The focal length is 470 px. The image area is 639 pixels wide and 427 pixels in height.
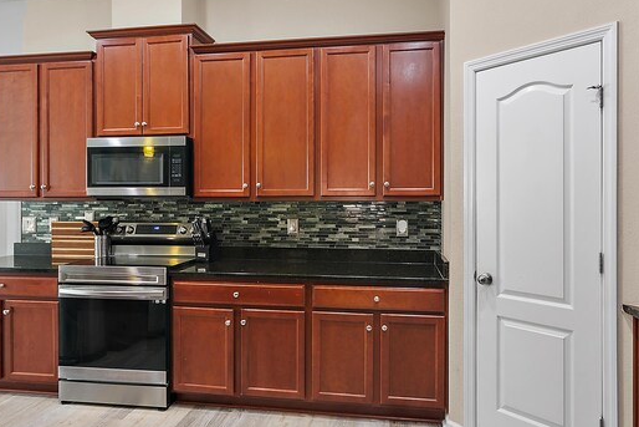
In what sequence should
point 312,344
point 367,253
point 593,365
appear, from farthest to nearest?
point 367,253 > point 312,344 > point 593,365

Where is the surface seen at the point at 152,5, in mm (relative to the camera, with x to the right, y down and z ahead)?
(-1215, -1510, 3446)

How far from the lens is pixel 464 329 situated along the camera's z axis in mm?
2584

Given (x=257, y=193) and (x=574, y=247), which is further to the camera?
(x=257, y=193)

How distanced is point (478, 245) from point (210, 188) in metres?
1.80

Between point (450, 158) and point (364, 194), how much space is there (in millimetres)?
634

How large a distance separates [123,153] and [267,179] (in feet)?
3.36

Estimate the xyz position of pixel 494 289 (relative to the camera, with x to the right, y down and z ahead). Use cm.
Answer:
(92, 40, 248)

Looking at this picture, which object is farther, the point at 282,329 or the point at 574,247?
the point at 282,329

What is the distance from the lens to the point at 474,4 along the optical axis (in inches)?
99.8

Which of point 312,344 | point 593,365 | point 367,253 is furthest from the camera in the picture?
point 367,253

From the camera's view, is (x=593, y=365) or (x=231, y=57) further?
(x=231, y=57)

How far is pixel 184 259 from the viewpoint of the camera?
3.37m

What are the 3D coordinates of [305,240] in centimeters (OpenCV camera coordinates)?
(-10, 20, 348)

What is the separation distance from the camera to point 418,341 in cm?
275

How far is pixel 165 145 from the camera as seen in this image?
3.24 m

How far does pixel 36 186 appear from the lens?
3489 mm

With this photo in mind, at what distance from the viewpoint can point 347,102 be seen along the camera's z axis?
3.10 meters

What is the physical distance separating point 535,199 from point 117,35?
2934 millimetres

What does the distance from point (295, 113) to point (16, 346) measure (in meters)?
2.40

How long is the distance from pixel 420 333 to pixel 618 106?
5.02ft

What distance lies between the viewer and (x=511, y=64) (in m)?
2.37

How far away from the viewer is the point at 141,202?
369 centimetres
